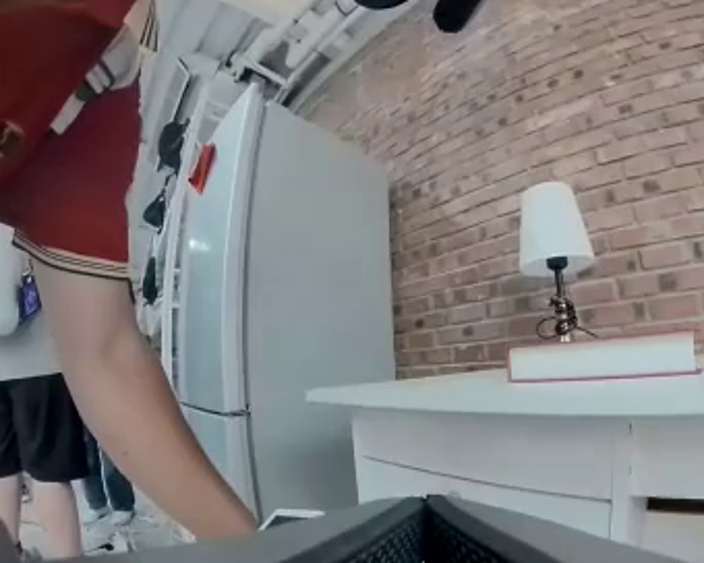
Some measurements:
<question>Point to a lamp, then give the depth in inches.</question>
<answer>column 553, row 253, 20 in</answer>
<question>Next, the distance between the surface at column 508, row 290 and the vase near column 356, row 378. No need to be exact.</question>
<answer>The camera can't see the vase from here.</answer>
